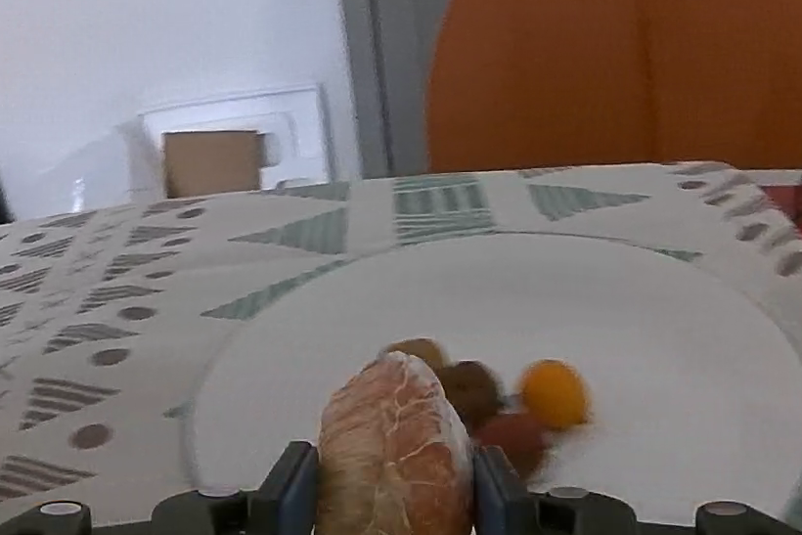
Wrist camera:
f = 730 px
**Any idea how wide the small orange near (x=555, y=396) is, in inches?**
0.9 inches.

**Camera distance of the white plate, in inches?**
9.3 inches.

